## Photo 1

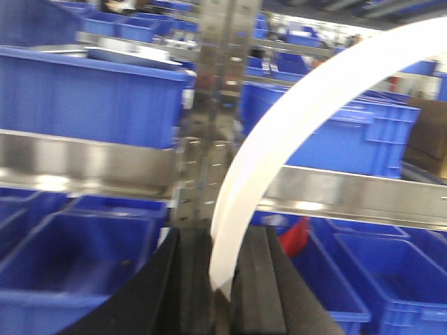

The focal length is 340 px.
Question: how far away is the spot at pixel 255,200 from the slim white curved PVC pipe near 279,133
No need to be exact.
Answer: ~0.02 meters

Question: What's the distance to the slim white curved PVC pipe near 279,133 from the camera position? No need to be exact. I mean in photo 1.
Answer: ~0.08 meters

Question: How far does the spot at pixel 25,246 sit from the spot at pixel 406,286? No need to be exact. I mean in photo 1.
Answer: ~1.15 meters

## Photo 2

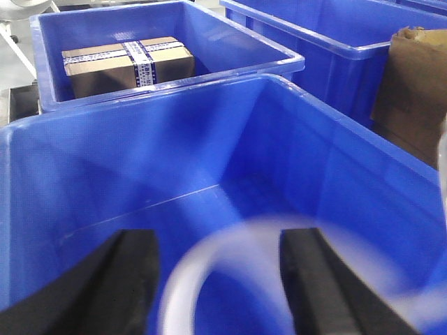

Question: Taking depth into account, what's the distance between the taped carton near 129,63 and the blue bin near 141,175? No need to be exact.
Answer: ~0.31 meters

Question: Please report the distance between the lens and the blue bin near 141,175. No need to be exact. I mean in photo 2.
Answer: ~0.44 meters

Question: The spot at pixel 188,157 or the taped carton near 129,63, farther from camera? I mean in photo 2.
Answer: the taped carton near 129,63

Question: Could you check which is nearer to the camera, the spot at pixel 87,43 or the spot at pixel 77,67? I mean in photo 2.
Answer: the spot at pixel 77,67

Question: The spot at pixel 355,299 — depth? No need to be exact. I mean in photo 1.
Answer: ~0.93 meters

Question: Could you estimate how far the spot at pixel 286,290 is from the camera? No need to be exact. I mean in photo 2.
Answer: ~0.10 meters

